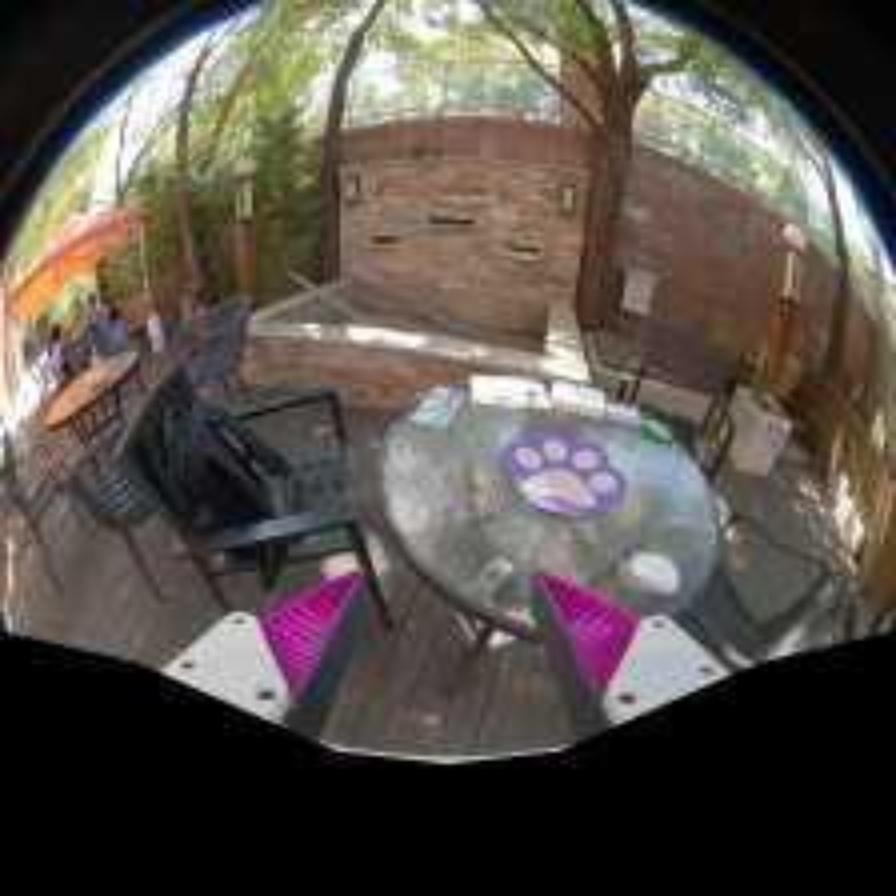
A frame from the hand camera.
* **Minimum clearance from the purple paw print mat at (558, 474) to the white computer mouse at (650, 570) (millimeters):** 115
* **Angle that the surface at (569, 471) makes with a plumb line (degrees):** 90
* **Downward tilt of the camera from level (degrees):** 37
